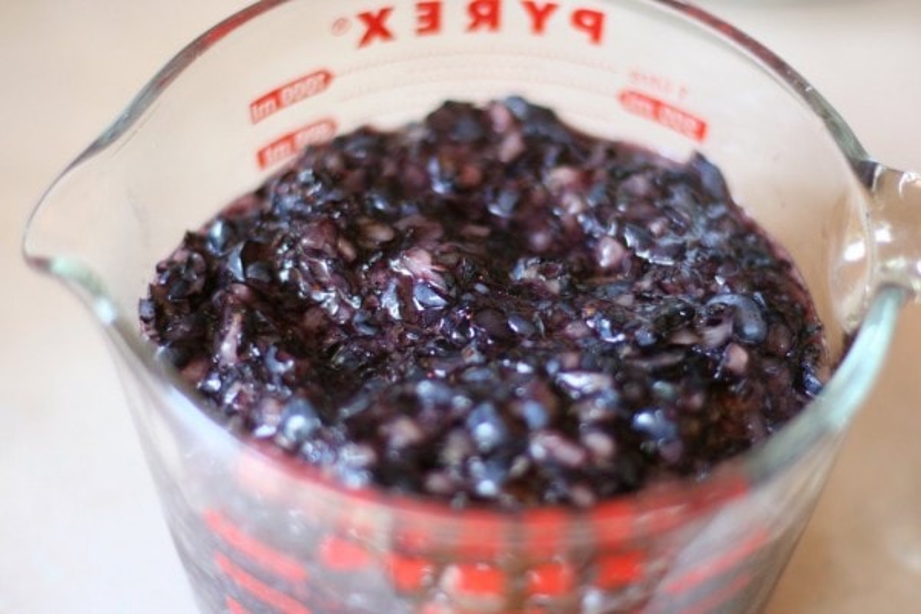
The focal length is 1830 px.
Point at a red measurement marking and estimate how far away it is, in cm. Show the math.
Position in the image: (255, 548)
Edges: (204, 516), (306, 579)
Size in the image = sqrt((306 - 204)^2 + (579 - 516)^2) = 120 px
Actual size: about 1.9 cm
Distance from the camera = focal length * actual size / size in the image = 1830 * 1.9 / 120 = 29.0 cm
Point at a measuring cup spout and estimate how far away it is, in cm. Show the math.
Position in the image: (75, 231)
Edges: (77, 158), (94, 313)
Size in the image = sqrt((94 - 77)^2 + (313 - 158)^2) = 156 px
Actual size: about 2.6 cm
Distance from the camera = focal length * actual size / size in the image = 1830 * 2.6 / 156 = 30.5 cm
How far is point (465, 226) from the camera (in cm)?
34.8
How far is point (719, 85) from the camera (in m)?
0.356
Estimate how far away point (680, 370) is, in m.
0.302
